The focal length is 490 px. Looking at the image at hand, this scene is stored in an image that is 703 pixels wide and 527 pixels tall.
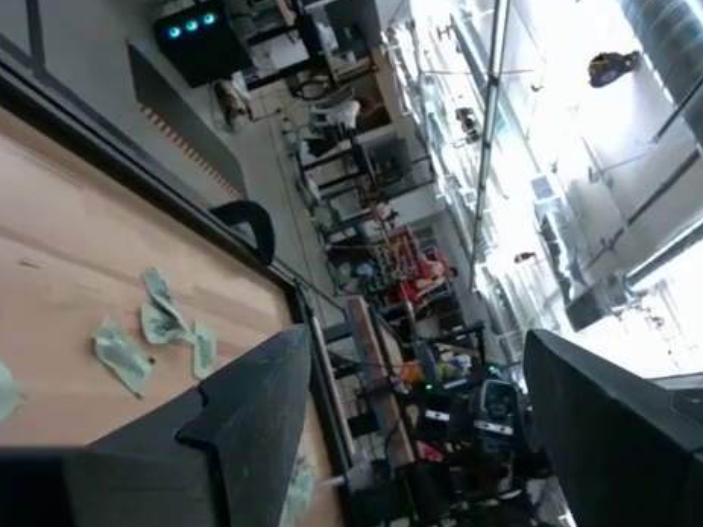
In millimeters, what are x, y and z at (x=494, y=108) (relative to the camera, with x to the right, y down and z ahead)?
(1277, -1383, 4330)

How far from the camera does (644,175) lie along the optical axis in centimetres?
326.9

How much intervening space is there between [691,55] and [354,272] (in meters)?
2.954

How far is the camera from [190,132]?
9.960 ft

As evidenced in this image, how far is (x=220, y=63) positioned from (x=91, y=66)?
115.8 cm

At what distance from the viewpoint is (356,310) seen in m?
1.858

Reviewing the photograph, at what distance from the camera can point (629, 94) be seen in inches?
122.75

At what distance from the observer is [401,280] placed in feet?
13.984

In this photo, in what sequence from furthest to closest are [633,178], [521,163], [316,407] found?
[521,163] → [633,178] → [316,407]

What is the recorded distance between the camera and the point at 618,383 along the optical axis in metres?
0.077

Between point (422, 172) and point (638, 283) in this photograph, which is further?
point (422, 172)

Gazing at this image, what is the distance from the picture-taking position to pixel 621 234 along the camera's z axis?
3710 mm

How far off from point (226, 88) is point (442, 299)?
2.396m

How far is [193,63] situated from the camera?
3149mm

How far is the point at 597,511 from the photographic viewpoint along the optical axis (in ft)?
0.268

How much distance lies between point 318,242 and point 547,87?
7.765ft

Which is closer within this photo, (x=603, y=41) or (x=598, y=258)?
(x=603, y=41)

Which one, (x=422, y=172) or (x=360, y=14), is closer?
(x=360, y=14)

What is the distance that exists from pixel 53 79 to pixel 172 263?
5.862ft

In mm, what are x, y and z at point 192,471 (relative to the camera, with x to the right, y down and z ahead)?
(-19, 25, 59)

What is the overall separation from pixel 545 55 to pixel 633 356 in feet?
7.911

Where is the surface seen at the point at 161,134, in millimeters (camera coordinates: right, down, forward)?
(-979, -668, 2606)

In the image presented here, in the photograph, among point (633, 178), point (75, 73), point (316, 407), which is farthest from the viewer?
point (633, 178)
